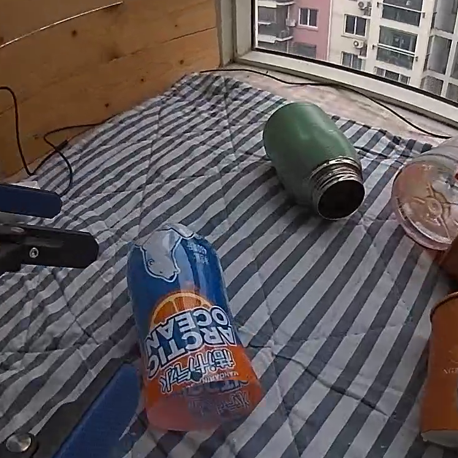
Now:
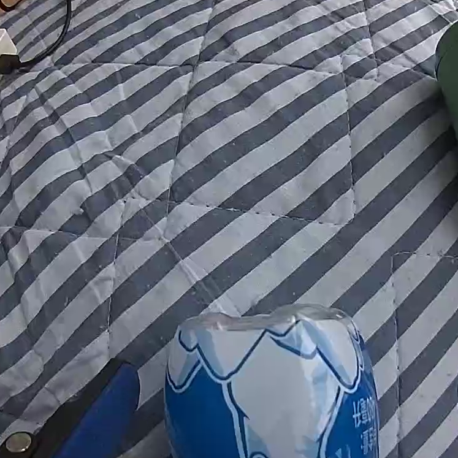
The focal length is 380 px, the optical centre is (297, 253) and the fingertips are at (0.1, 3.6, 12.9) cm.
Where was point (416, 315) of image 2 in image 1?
[267, 258]
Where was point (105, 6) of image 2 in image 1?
[91, 168]
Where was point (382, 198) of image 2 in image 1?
[243, 217]
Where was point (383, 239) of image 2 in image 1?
[244, 233]
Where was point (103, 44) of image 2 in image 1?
[94, 185]
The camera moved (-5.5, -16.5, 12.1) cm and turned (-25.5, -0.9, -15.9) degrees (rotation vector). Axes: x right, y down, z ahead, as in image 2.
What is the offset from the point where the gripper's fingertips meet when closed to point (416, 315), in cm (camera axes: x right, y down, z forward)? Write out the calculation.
Match in image 1: (267, 258)
Lens distortion: small
Without the rotation = (267, 258) rotated by (25.5, 0.9, 15.9) degrees = (295, 71)
Disparity in y = 71 − 315 = -244 px
Pixels from centre = 71 − 253 = -182 px
Depth = (focal length × move down − pixels from centre × move ahead) ÷ disparity = (380 × (-16.5) − (-182) × 12.1) ÷ (-244) = (-6270 − (-2202.2)) ÷ (-244) = -4067.8 ÷ (-244) = 16.7 cm
Right of the camera ≈ 5.5 cm
Down from the camera ≈ 2.8 cm
From the fingertips = (right, down, depth) − fingertips = (5.5, 2.8, 16.7) − (0.1, 3.6, 12.9) = (5.4, -0.8, 3.8) cm
Is that point where the fingertips would close? no
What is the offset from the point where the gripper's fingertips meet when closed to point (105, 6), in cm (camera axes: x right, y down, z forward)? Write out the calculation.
Match in image 1: (91, 168)
Lens distortion: too large to triangulate
Depth ≈ 19.3 cm
Right of the camera ≈ -13.1 cm
Down from the camera ≈ -16.9 cm
From the fingertips = (right, down, depth) − fingertips = (-13.1, -16.9, 19.3) − (0.1, 3.6, 12.9) = (-13.2, -20.5, 6.4) cm
Is that point where the fingertips would close? no
